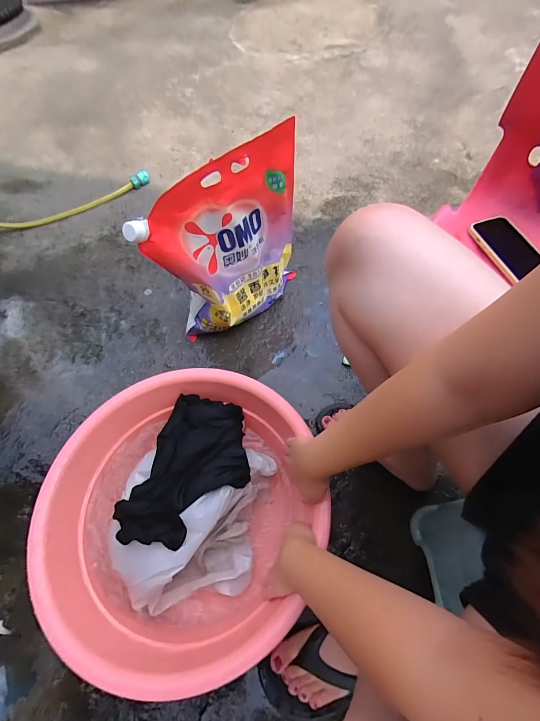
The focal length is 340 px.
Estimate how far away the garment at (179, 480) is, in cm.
56.6
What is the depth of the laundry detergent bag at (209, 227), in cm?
68.5
